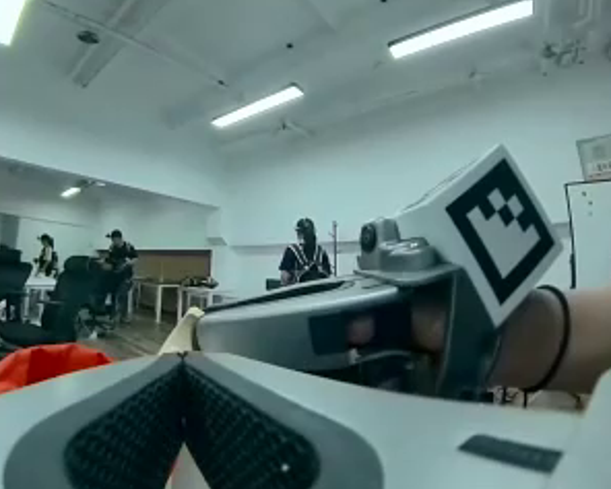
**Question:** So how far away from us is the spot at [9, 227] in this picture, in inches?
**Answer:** Approx. 142.9 in

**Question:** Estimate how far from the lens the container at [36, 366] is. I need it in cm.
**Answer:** Approx. 20.9 cm

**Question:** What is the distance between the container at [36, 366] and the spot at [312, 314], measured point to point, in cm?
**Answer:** Approx. 26.0 cm

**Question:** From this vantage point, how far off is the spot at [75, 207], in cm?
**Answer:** Approx. 423.2 cm

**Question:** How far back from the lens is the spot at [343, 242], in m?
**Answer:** Approx. 4.170 m

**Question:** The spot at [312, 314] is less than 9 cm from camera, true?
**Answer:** No

